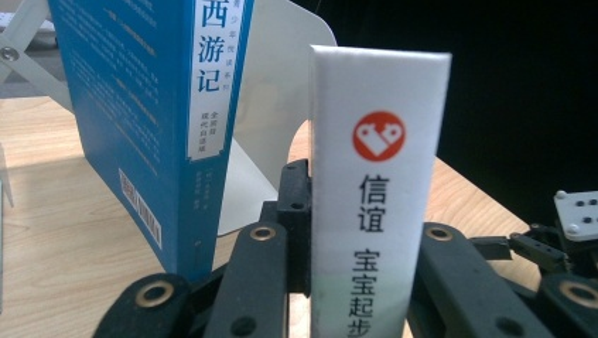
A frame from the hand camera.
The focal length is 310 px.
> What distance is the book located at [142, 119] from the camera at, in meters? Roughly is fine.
around 0.17 metres
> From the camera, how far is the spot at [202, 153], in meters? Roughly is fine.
around 0.15 metres
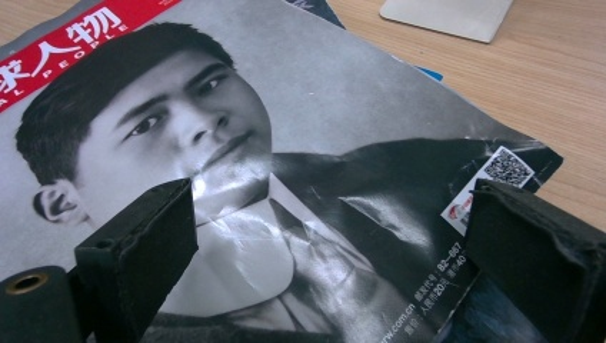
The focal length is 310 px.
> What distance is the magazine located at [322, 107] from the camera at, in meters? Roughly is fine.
around 0.13 metres
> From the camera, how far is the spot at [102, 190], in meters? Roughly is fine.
around 0.12 metres
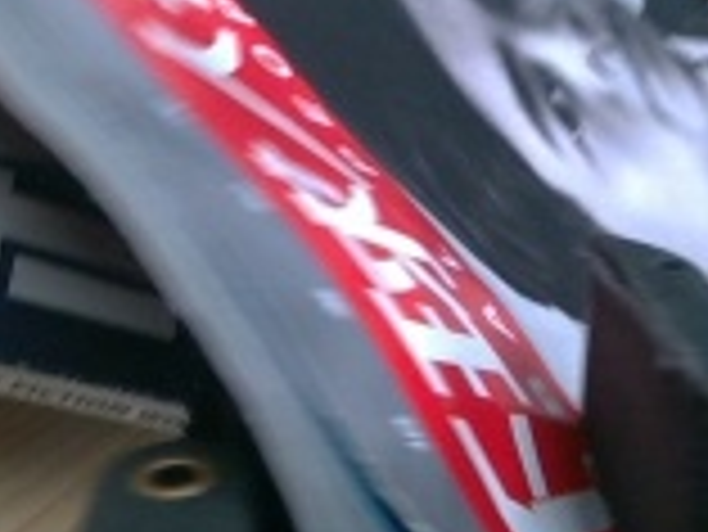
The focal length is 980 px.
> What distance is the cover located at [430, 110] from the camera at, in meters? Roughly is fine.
around 0.17 metres
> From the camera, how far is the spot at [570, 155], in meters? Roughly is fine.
around 0.19 metres
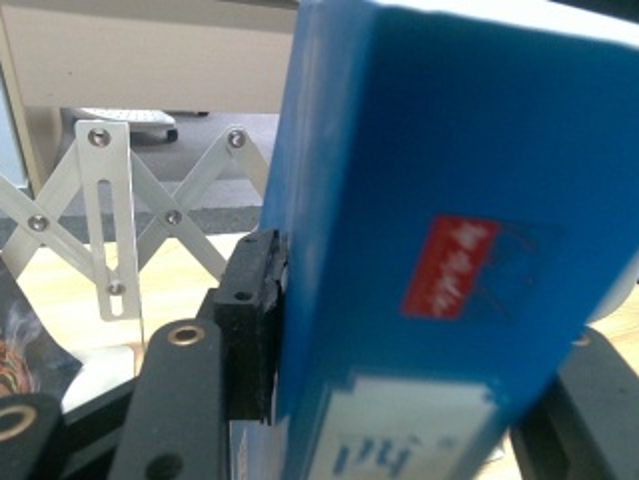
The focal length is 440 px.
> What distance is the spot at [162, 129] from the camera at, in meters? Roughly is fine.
around 1.82 metres
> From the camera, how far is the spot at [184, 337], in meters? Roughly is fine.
around 0.07 metres
